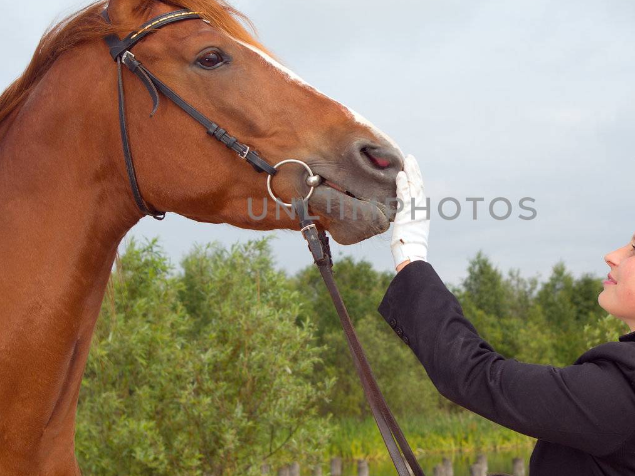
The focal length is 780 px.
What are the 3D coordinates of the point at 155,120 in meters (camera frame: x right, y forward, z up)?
(-0.45, 2.20, 0.33)

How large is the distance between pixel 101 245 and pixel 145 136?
326 mm

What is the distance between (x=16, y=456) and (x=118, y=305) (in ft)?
18.6

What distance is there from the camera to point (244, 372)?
7.54 metres

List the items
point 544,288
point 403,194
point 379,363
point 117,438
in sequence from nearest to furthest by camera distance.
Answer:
point 403,194 < point 117,438 < point 379,363 < point 544,288

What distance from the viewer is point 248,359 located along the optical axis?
24.6 ft

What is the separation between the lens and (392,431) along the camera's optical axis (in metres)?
2.10

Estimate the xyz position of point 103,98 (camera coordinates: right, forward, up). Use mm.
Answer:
(-595, 2219, 393)

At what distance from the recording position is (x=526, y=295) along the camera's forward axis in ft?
112

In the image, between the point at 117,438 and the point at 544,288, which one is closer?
the point at 117,438

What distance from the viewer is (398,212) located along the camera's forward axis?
2.03 meters

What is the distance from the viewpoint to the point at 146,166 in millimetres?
2206

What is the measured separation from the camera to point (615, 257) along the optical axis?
83.4 inches

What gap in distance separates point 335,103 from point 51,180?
80 centimetres

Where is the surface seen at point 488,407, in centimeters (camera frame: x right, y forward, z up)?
(40, 182, -40)

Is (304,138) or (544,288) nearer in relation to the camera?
(304,138)

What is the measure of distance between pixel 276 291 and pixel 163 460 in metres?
2.01

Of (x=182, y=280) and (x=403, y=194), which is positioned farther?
(x=182, y=280)

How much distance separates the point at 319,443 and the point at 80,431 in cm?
226

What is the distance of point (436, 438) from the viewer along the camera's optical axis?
18.4 metres

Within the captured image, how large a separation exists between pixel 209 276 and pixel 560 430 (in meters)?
6.88

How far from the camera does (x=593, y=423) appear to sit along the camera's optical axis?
173 cm

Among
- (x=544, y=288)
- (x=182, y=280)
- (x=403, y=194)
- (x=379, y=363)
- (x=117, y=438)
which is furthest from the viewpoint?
(x=544, y=288)
